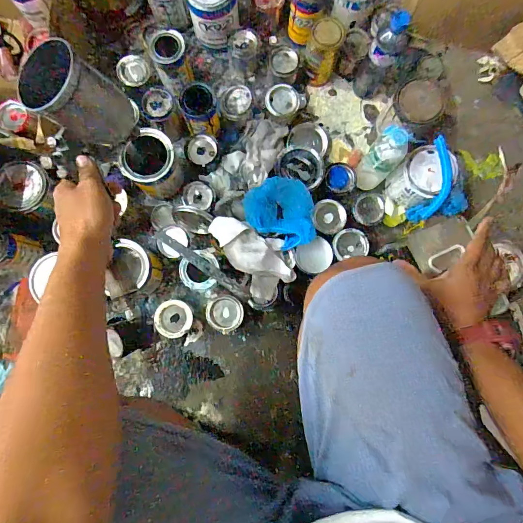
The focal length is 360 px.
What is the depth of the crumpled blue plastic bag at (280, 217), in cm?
69.7
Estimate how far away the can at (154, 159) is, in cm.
72.0
